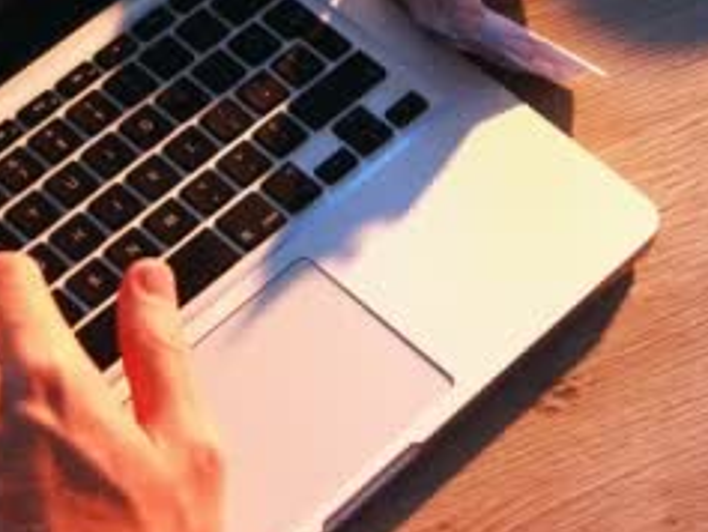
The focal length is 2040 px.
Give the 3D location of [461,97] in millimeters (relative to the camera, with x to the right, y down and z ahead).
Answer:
(46, -73, 879)

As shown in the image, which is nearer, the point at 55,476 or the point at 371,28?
the point at 55,476

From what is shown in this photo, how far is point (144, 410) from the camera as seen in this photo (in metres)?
0.77

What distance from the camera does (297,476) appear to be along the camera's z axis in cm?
78

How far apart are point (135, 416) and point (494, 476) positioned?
14 cm

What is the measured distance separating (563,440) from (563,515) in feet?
0.11

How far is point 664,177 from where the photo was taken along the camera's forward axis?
88 centimetres

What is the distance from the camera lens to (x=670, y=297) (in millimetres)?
845

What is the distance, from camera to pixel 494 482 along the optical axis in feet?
2.62

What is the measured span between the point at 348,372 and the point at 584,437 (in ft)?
0.32

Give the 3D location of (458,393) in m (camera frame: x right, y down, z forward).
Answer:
(0.04, 0.05, 0.80)

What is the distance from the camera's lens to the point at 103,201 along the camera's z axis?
2.75 ft

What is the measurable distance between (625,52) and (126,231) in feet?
0.80

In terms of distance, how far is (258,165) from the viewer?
0.86 m

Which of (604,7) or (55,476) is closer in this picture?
(55,476)

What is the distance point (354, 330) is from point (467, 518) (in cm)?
9

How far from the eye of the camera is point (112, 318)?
0.81 metres

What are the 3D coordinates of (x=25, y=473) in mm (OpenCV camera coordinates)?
(-121, 76, 755)

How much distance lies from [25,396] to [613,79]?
12.1 inches

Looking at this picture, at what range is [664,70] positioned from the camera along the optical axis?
91cm
